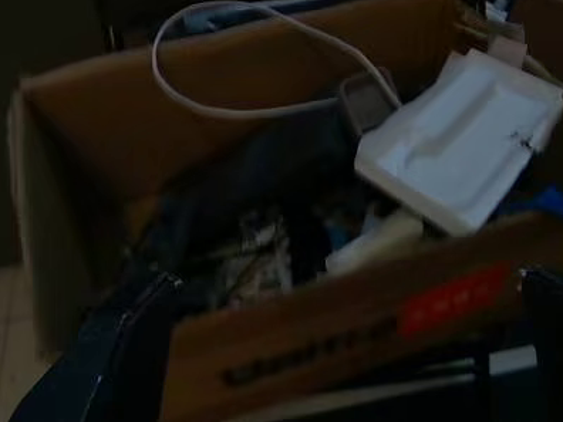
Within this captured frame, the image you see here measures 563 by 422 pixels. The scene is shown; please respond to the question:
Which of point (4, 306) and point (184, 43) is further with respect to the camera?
point (4, 306)

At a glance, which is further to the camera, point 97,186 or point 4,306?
point 4,306

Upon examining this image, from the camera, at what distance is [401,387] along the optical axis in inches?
34.47

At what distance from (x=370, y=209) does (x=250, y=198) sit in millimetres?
102

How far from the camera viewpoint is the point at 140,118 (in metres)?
0.56

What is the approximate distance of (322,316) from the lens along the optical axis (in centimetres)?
38.8

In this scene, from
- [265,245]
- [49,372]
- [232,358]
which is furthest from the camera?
[265,245]

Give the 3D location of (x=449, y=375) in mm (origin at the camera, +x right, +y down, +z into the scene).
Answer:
(262, 256, 880)

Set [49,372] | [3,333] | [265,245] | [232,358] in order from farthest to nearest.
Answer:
1. [3,333]
2. [265,245]
3. [232,358]
4. [49,372]

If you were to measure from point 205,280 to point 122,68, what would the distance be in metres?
0.20

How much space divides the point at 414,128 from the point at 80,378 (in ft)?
1.29

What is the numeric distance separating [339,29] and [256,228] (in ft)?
0.71

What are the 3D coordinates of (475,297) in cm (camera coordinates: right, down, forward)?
(15.4, 6.9, 45.0)

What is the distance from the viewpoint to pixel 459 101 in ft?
1.50

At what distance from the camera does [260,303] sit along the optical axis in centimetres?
35.3

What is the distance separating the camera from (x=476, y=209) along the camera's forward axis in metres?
0.39

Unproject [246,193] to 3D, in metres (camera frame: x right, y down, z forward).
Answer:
(-0.029, -0.015, 0.500)

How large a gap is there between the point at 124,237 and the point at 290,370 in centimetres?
26.6

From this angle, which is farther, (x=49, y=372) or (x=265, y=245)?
(x=265, y=245)

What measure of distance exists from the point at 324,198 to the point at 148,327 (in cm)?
43.2

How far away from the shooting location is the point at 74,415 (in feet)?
0.22

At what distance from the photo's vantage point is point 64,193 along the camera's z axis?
555 millimetres

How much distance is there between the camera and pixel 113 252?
60.8 cm
